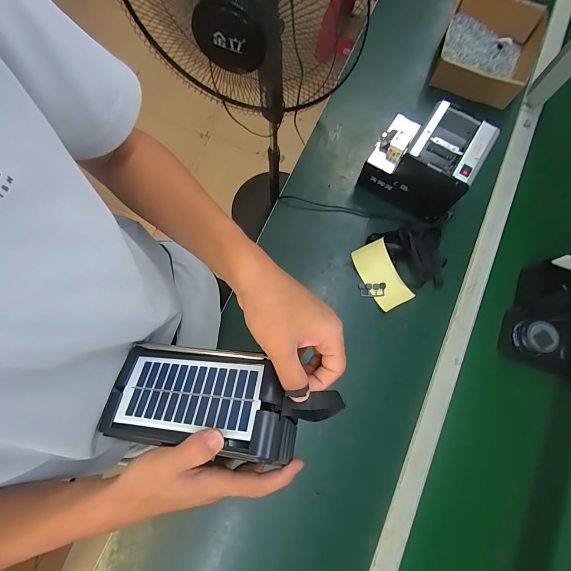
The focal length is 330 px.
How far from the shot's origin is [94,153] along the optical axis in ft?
0.928

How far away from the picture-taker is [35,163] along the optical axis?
0.201 metres

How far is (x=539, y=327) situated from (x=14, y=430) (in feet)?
2.338

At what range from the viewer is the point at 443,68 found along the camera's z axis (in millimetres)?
666

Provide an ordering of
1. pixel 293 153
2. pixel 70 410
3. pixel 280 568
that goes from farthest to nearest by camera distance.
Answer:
pixel 293 153 → pixel 280 568 → pixel 70 410

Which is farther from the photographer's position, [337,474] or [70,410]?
[337,474]

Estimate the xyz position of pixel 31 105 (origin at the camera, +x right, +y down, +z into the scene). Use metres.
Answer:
(-0.154, -0.109, 0.198)

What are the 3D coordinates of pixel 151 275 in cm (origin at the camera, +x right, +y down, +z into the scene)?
(-13.9, -1.1, 34.1)

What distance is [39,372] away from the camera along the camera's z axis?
0.730ft

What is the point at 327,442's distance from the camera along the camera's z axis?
22.25 inches

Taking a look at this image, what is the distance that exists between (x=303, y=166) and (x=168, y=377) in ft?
1.716

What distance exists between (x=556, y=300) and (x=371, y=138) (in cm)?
48.3

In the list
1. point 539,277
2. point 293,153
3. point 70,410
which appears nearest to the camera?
point 70,410

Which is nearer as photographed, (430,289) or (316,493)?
(316,493)

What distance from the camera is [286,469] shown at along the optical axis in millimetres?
305

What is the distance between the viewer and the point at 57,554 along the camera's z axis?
1.002 meters

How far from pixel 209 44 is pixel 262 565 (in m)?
0.858

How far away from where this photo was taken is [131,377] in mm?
325

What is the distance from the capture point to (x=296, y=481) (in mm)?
552

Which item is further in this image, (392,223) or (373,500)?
(392,223)

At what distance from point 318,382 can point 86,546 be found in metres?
1.552

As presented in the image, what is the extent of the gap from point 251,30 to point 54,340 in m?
0.523

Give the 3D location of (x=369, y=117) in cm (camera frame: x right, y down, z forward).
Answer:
(19.4, -38.5, 75.3)
